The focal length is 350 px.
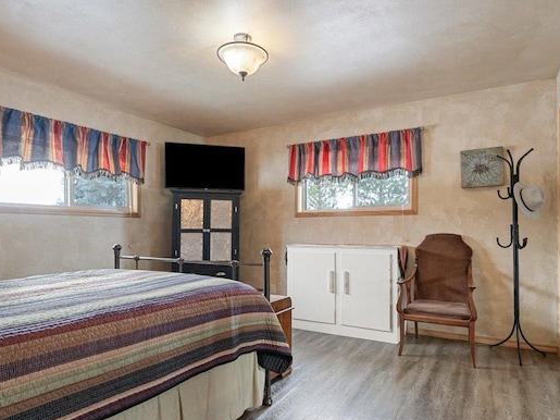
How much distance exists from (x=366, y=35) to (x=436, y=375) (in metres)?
2.56

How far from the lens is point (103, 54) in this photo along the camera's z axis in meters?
2.87

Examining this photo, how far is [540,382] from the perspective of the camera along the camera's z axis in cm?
236

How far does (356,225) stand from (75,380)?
3.26 meters

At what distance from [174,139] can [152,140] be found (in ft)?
1.13

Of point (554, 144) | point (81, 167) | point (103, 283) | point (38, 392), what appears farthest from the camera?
point (81, 167)

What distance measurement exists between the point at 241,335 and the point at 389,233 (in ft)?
7.99

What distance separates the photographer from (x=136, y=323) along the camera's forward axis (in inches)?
58.0

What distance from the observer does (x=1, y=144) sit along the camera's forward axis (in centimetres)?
324

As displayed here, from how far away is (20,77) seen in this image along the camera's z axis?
11.0 ft

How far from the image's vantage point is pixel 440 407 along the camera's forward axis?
207cm

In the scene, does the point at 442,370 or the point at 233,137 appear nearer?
the point at 442,370

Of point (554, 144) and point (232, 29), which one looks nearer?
point (232, 29)

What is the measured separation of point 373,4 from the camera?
211cm

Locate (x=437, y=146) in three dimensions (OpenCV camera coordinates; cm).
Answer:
(168, -68, 358)

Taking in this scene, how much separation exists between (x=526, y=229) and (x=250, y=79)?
297cm

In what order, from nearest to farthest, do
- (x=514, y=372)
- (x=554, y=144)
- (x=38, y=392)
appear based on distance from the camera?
1. (x=38, y=392)
2. (x=514, y=372)
3. (x=554, y=144)

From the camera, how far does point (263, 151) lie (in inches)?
188

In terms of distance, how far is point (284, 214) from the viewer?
4.60 metres

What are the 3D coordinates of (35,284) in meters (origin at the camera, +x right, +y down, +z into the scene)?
(-1.41, 0.43, 2.13)

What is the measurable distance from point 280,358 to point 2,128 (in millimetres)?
3139

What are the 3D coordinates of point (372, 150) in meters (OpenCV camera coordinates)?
(1.06, -0.68, 3.91)

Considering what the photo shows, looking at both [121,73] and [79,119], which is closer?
[121,73]
